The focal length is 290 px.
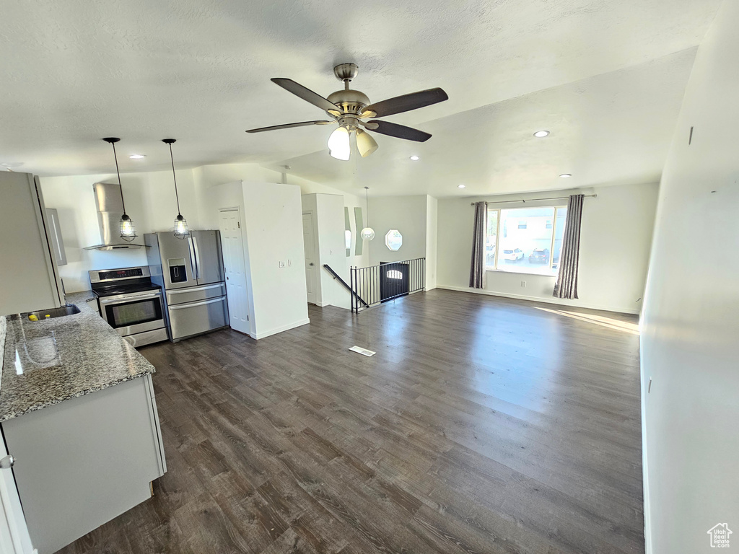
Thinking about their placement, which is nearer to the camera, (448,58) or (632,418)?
(448,58)

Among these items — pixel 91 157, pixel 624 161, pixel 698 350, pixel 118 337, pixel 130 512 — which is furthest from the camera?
pixel 624 161

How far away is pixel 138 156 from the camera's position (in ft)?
11.4

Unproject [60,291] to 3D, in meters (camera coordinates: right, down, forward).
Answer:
(-1.72, 0.08, 1.63)

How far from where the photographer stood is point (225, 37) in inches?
58.6

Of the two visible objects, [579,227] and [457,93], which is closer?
[457,93]

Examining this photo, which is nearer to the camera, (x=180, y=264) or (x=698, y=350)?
(x=698, y=350)

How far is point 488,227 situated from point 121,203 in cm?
693

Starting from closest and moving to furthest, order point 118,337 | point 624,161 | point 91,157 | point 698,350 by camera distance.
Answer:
point 698,350 → point 118,337 → point 91,157 → point 624,161

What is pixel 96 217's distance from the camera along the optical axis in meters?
4.22

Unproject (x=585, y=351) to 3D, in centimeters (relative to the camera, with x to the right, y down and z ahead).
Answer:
(290, 100, 394)

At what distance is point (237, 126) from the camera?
2797 mm

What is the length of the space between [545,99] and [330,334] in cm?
391

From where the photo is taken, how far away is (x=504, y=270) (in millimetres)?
6938

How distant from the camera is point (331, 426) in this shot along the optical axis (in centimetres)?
251

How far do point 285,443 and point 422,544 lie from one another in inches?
48.2

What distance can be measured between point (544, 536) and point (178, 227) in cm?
441

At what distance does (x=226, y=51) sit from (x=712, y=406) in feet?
8.26

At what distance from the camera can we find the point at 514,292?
683cm

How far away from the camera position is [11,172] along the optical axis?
56.3 inches

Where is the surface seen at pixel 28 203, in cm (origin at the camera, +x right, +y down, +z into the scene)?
(-172, -37, 148)

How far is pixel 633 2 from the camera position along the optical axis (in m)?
1.39

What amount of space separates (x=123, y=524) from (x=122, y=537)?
9 cm
